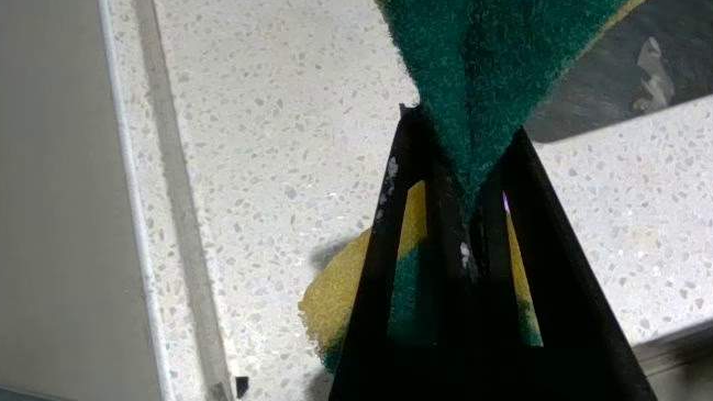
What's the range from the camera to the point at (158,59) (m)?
0.35
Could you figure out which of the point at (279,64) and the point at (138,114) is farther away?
point at (279,64)
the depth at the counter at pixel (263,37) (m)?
0.37
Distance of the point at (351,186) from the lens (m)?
0.34
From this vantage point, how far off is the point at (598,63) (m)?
0.61
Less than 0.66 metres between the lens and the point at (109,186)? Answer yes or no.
yes
